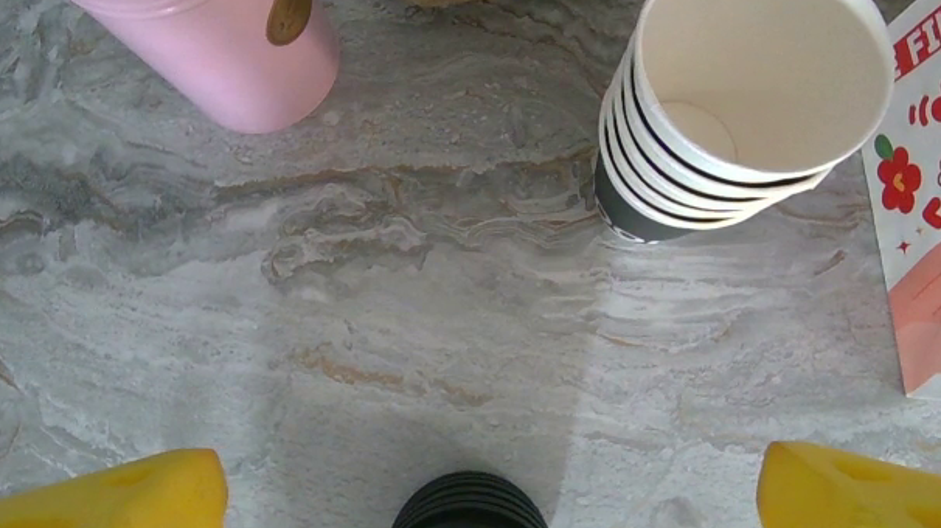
Query: What move in the gripper's own frame would carry the fingertips to the top cup at [763, 52], in centimeters?
Result: 11.1 centimeters right, 3.9 centimeters up, 18.9 centimeters forward
